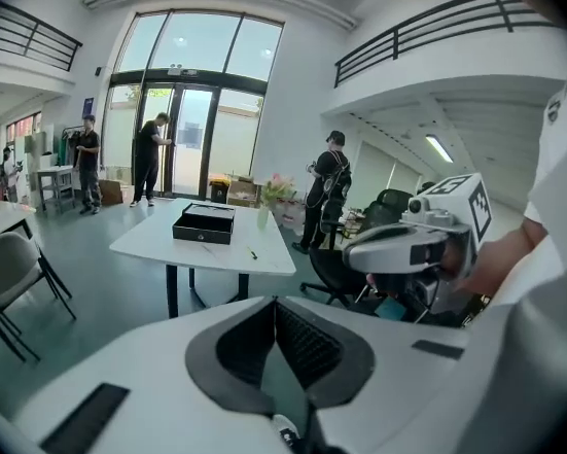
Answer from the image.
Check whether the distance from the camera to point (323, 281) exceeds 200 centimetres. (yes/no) no
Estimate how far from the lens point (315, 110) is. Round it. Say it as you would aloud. two hundred seventy-seven centimetres
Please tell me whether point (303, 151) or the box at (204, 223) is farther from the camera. point (303, 151)
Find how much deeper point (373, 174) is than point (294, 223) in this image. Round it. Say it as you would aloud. eighty-four centimetres
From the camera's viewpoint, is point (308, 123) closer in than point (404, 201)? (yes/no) no
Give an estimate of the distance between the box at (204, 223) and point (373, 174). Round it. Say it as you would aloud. four hundred fifty-four centimetres
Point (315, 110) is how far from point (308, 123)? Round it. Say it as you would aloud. thirty-three centimetres
